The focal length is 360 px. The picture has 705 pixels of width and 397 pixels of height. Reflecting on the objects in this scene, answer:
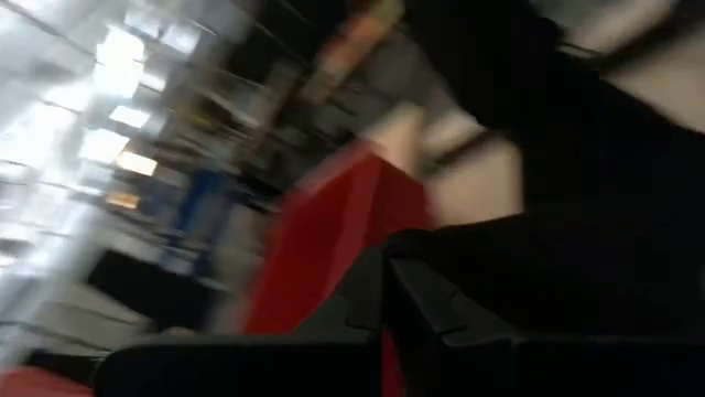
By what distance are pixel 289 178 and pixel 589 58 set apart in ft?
11.838

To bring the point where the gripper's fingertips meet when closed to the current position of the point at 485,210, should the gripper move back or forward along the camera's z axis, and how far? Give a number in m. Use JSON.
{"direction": "forward", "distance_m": 0.641}

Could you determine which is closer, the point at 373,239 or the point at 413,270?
the point at 413,270

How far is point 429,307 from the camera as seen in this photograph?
0.068 metres

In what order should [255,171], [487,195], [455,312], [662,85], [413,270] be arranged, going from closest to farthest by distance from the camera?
[455,312] → [413,270] → [662,85] → [487,195] → [255,171]

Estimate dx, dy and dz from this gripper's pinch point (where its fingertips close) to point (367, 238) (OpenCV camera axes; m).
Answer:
(0.012, 0.045, 0.512)

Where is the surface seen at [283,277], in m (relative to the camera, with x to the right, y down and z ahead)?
(-0.189, 0.200, 0.944)

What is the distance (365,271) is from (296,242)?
0.941 m

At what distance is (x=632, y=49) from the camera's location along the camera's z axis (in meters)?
0.629

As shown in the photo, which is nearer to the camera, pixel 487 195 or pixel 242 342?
pixel 242 342

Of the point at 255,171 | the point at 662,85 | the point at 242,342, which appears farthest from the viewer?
the point at 255,171

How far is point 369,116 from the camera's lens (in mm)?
3882

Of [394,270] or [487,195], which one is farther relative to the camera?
[487,195]

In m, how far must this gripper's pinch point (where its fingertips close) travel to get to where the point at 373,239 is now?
0.529

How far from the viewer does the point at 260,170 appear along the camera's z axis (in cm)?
404.2

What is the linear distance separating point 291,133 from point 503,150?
3.356 metres

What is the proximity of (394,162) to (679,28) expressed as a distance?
0.686m

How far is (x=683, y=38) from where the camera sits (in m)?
0.577

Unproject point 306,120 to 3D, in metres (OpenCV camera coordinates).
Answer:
(-0.537, -0.904, 3.986)

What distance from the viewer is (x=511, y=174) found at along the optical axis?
0.741 metres

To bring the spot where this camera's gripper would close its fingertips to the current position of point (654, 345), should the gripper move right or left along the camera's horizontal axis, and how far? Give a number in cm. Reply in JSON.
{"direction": "right", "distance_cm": 2.0}

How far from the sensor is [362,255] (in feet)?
0.321

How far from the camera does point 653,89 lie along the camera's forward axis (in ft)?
1.898

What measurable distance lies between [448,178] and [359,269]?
86.3 cm

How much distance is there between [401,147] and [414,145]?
6.4 centimetres

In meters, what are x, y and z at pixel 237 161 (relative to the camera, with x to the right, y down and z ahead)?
(-1.302, -0.446, 3.947)

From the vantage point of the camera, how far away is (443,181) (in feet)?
3.022
